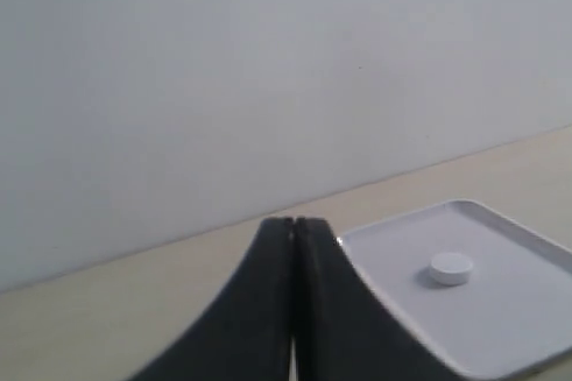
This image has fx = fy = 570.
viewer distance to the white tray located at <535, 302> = 509 mm
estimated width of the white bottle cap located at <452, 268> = 39 mm
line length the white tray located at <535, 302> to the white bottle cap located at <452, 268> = 79 mm
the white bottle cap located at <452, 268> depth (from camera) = 559 mm
